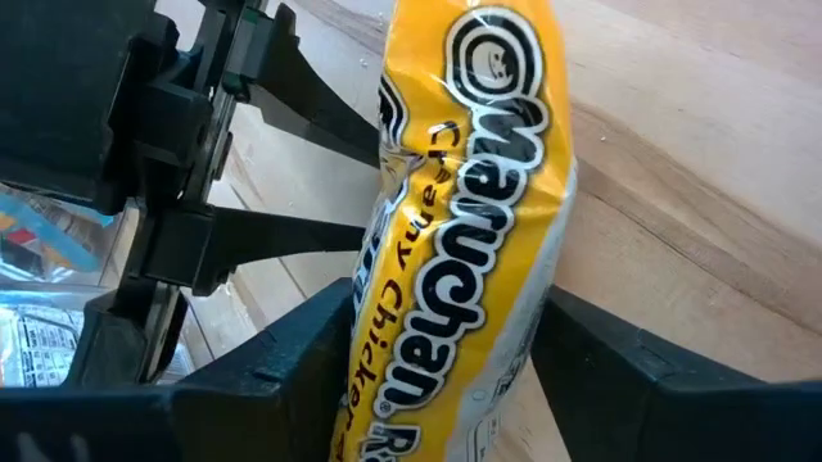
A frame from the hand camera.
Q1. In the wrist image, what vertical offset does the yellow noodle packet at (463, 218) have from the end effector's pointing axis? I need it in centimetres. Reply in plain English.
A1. Measured in the wrist cam image, the yellow noodle packet at (463, 218)'s vertical distance from the end effector's aim line is 3.4 cm up.

